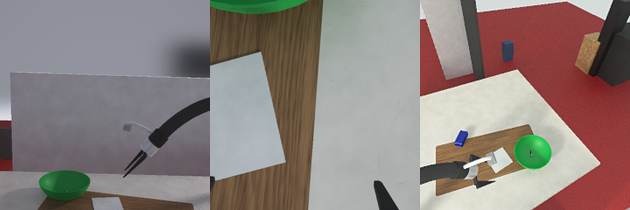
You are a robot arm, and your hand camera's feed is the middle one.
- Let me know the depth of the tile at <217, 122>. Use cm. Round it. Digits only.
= 27
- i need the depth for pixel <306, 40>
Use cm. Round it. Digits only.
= 28
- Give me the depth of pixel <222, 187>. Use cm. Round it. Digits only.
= 25
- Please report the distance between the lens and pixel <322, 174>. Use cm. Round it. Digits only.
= 25
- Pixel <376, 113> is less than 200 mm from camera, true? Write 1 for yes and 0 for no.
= 0
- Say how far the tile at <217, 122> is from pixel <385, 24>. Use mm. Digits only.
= 177
